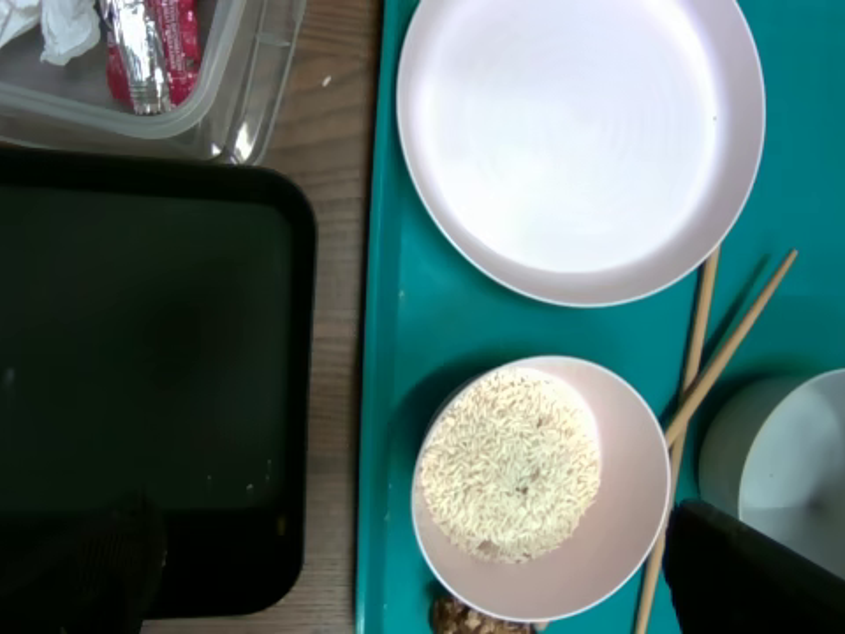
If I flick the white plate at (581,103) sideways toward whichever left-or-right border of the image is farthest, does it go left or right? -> left
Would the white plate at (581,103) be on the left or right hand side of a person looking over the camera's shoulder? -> right
